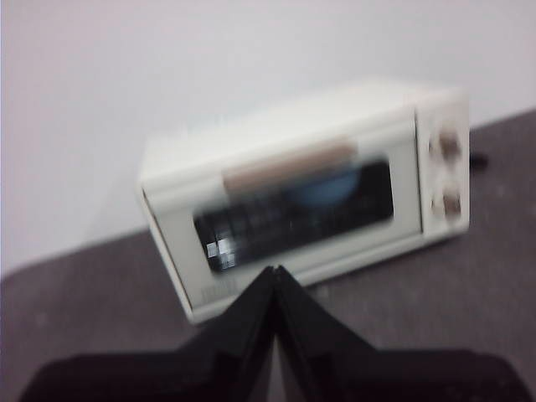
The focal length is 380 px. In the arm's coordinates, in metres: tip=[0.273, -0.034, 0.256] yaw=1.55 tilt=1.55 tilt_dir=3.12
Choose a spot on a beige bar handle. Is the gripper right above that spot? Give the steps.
Beige bar handle: at (265, 172)
Where the gripper would land: below the picture
Error right in the picture ≈ -0.017 m
Error up in the picture ≈ 0.253 m
Picture right, in the arm's axes = (cos(yaw), sin(yaw)) = (cos(1.55), sin(1.55)) = (0.021, 1.000)
Picture up, in the arm's axes = (-sin(yaw), cos(yaw)) = (-1.000, 0.021)
Move = error right * picture right + error up * picture up = -0.017 * (0.021, 1.000) + 0.253 * (-1.000, 0.021) = (-0.253, -0.012) m
New position = tip + move = (0.273, -0.034) + (-0.253, -0.012) = (0.020, -0.046) m
Length of the move = sqrt((-0.253)^2 + (-0.012)^2) = 0.253 m
Lined up (within 0.02 m)? 0.253 >= 0.02, so no
